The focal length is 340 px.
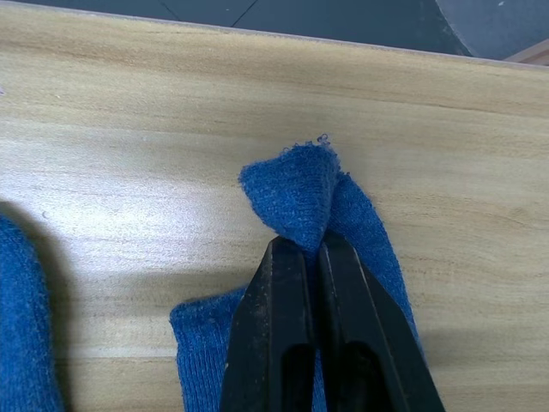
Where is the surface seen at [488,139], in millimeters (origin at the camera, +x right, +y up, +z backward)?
(77, 23, -119)

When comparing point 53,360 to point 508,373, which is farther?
point 508,373

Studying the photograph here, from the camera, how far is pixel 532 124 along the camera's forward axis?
4.76 inches

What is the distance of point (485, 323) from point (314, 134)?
0.301 feet

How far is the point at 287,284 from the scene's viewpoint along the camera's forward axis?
6.8 centimetres

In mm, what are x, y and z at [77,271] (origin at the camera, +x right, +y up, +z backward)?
(-56, -20, -95)

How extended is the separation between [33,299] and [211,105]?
0.078 metres

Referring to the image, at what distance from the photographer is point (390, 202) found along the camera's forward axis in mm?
112

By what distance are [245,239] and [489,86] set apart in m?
0.101

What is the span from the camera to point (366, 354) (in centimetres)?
5.8

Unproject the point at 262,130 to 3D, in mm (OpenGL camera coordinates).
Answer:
(-4, 23, -105)

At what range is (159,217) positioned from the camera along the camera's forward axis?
0.104 meters

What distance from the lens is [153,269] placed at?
10.4 cm

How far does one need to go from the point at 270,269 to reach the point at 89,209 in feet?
0.205

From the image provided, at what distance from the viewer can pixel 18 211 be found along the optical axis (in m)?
0.096

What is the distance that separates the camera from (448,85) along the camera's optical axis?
0.380 ft

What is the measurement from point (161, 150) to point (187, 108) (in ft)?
0.050

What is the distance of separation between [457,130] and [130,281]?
0.118m

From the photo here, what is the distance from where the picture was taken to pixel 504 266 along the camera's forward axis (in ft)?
0.397

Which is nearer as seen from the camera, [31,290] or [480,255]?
[31,290]
